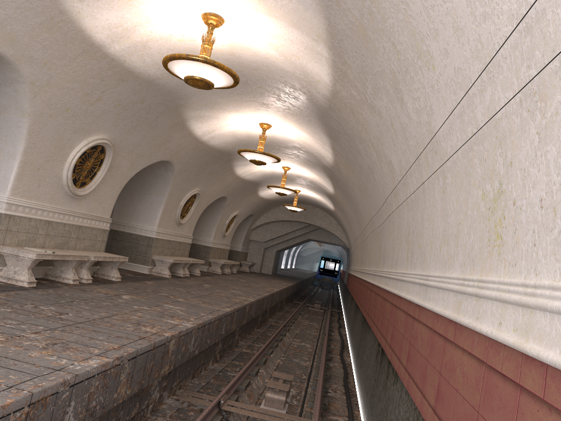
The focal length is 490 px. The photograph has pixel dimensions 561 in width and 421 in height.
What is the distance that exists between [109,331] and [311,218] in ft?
66.6

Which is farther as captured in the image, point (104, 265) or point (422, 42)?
point (104, 265)

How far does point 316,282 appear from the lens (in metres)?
54.9

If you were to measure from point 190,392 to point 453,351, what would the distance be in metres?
4.85

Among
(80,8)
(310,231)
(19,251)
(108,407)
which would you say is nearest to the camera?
(108,407)

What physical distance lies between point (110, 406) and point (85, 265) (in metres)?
4.93

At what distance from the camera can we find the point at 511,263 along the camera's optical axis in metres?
2.03

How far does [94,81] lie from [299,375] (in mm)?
6657

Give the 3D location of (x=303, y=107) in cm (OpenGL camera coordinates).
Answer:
(41, 185, -872)

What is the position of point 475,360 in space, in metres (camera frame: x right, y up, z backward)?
(0.93, -0.71, -2.32)

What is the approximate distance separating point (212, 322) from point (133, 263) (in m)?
6.07

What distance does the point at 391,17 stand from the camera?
11.7ft

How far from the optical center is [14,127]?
6987mm

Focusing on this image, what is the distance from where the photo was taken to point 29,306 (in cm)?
571

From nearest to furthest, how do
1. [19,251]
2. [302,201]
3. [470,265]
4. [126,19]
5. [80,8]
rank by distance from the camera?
[470,265] → [80,8] → [126,19] → [19,251] → [302,201]

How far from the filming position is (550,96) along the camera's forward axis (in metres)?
1.73

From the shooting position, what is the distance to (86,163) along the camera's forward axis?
870 cm

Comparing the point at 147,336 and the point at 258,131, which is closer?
the point at 147,336

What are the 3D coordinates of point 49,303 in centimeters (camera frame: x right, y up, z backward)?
(-289, -117, -609)

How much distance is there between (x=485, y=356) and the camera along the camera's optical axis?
2.19 m

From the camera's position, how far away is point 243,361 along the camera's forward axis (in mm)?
9547

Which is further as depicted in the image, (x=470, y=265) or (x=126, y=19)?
(x=126, y=19)

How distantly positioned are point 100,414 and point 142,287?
5703 mm
